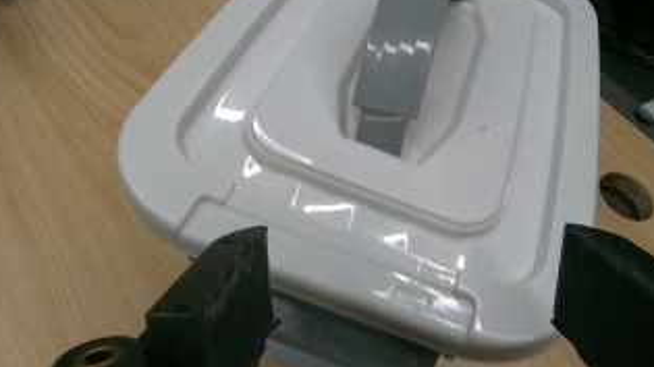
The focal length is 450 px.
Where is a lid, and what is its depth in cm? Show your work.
Position in the image: (416, 231)
Edges: (119, 160), (594, 168)
Size in the image = √((594 − 119)² + (168 − 160)²) = 475 px
Physical size ≈ 17.6 cm
Depth = focal length × physical size / size in the image = 450 × 17.6 / 475 = 16.7 cm
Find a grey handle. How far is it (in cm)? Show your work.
Position in the image: (395, 71)
Edges: (366, 39), (428, 63)
Size in the image = √((428 − 366)² + (63 − 39)²) = 66 px
Physical size ≈ 2.5 cm
Depth = focal length × physical size / size in the image = 450 × 2.5 / 66 = 17.0 cm
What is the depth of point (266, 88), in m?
0.177
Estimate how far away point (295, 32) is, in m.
0.197
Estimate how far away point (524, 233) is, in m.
0.167
